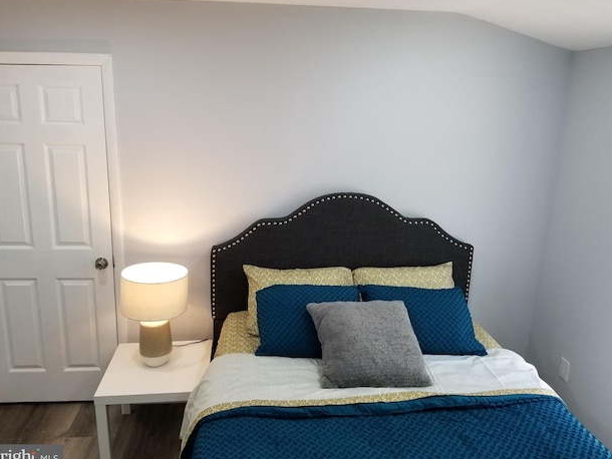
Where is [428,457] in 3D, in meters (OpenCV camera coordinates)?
(0.41, 0.77, 1.60)

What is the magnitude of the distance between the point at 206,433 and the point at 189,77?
1.72 metres

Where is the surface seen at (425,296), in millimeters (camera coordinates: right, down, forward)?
(600, 334, 2383)

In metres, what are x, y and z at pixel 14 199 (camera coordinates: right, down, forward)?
(-1.54, -0.16, 2.52)

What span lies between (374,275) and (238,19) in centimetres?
151

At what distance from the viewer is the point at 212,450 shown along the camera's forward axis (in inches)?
63.6

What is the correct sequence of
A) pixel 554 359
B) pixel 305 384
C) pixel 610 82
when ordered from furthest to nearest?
pixel 554 359 → pixel 610 82 → pixel 305 384

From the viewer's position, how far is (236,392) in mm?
1911

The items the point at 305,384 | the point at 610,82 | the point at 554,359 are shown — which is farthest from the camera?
the point at 554,359

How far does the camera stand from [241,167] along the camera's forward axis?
8.54ft

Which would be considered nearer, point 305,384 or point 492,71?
point 305,384

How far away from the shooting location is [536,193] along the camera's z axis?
9.27 feet

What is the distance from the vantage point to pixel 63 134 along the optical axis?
247cm

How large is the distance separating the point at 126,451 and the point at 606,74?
310cm

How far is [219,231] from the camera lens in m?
2.66

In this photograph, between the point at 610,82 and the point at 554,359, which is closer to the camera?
the point at 610,82

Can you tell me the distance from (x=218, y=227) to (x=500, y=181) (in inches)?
64.8

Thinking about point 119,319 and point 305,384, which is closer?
point 305,384

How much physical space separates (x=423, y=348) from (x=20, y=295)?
2172 mm

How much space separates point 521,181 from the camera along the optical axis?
9.16 ft

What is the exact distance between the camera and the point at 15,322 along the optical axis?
2660 mm

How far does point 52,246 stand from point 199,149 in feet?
3.13

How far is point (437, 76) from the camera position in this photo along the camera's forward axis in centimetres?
260
